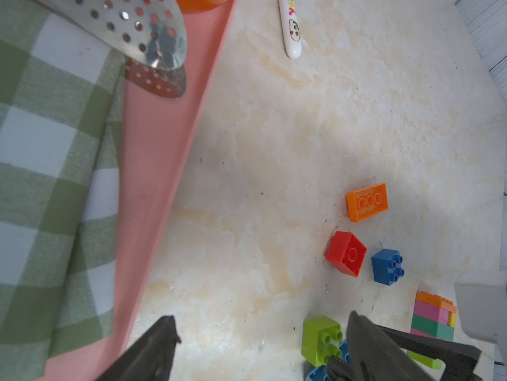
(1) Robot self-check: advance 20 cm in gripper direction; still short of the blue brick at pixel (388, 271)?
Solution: No.
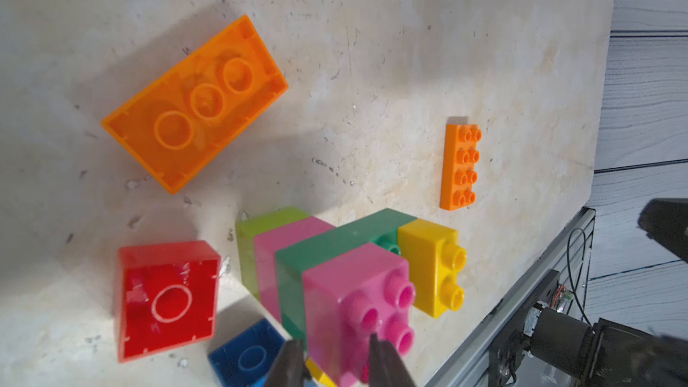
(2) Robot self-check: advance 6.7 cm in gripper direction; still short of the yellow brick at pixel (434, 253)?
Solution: No.
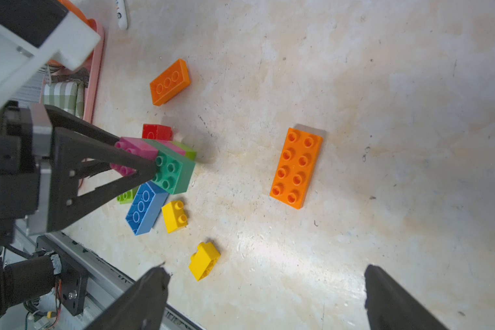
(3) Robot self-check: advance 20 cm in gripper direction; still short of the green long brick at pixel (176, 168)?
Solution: No.
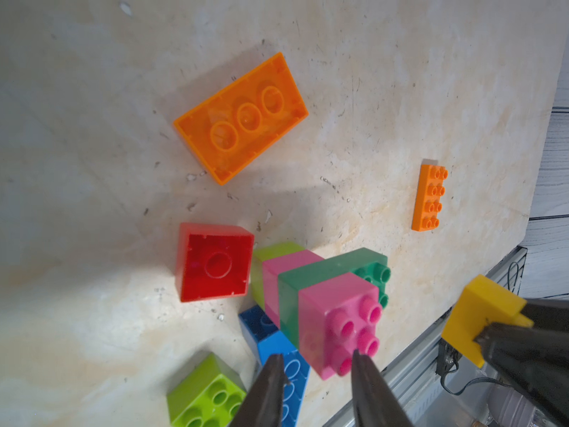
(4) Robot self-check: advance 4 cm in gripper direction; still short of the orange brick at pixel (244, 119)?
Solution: Yes.
